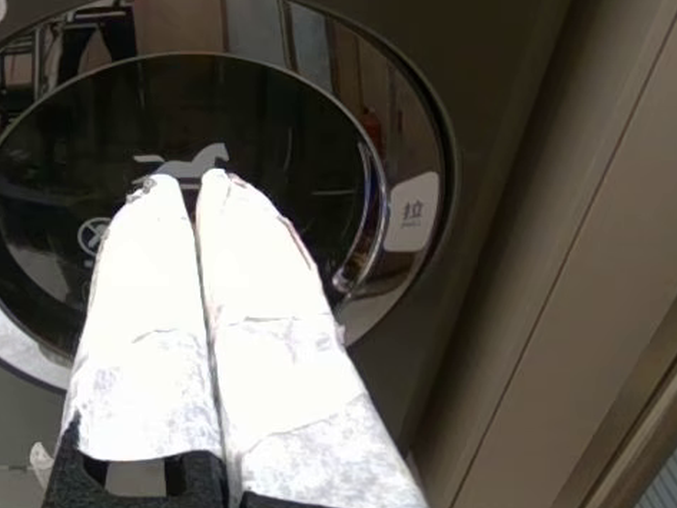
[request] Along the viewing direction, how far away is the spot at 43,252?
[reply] about 93.0 cm
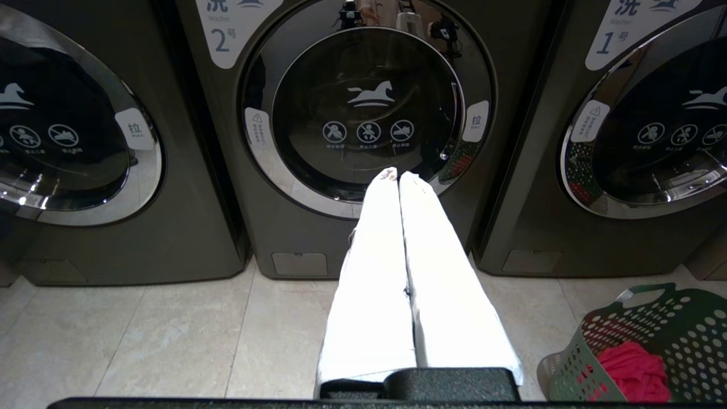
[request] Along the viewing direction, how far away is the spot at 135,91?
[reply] about 73.9 cm
